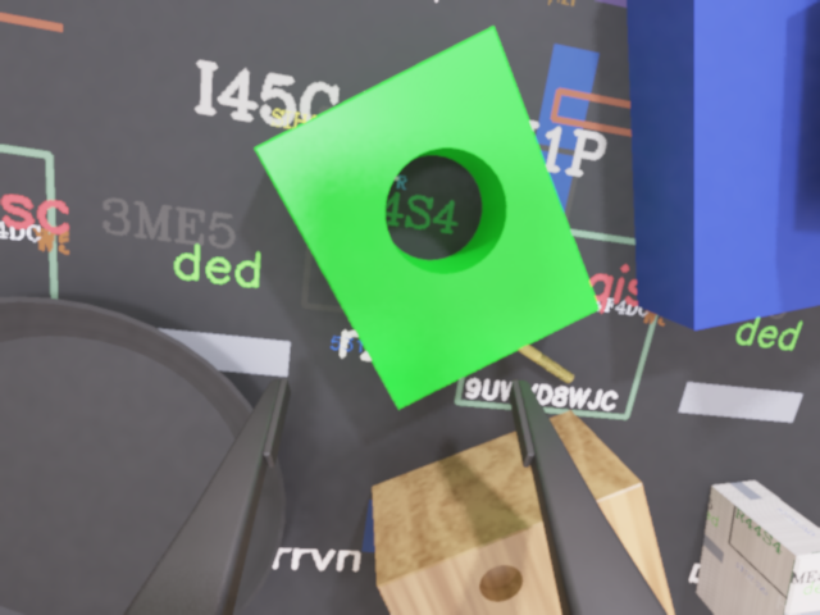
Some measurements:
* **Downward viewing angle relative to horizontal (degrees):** 74°
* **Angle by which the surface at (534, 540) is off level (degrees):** 0°
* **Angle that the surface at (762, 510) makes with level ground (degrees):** 90°
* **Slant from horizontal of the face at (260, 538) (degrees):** 36°
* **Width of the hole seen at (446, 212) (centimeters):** 3.4 cm
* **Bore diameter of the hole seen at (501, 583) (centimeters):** 1.3 cm
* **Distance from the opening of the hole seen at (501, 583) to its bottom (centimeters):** 0.5 cm
